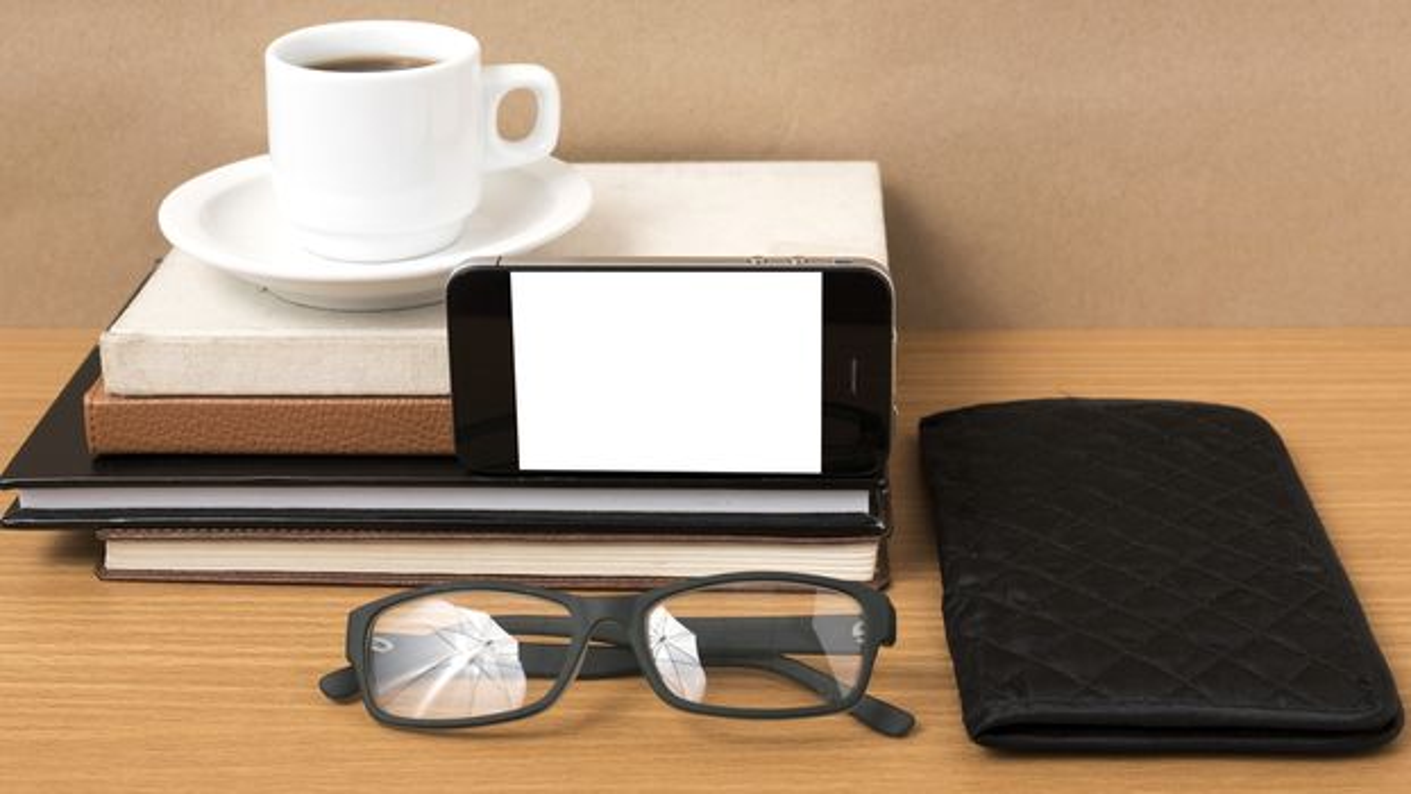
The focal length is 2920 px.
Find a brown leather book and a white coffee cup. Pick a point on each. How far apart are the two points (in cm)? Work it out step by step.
Brown leather book: at (266, 425), depth ≈ 78.8 cm
White coffee cup: at (391, 134), depth ≈ 77.4 cm
Offset across the image ≈ 8.5 cm
Depth offset = 78.8 - 77.4 = 1.4 cm
Straight-line distance = √(offset across the image² + depth offset²) = √(8.5² + 1.4²) = 8.6 cm
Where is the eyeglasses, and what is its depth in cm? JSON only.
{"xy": [622, 638], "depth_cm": 76.8}
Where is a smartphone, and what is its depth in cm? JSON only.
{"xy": [670, 366], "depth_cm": 77.8}
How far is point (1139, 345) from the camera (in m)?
0.93
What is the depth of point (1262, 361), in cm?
92.4
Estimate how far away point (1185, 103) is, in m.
0.91
